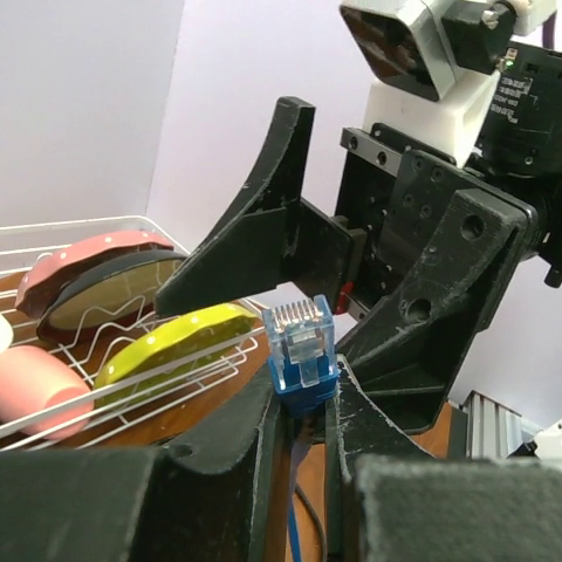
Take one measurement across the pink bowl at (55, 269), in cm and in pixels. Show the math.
Actual size ≈ 16.6 cm
Edge pixels: (15, 301), (148, 232)
Apparent size = √((148 − 15)² + (301 − 232)²) = 150 px
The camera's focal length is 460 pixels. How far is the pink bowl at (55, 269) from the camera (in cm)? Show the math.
Depth = focal length × actual size ÷ apparent size = 460 × 16.6 ÷ 150 = 50.9 cm
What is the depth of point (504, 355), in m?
0.814
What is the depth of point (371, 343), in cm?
16.0
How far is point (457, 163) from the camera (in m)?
0.183
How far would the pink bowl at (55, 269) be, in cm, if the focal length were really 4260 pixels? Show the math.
Depth = focal length × actual size ÷ apparent size = 4260 × 16.6 ÷ 150 = 471.4 cm
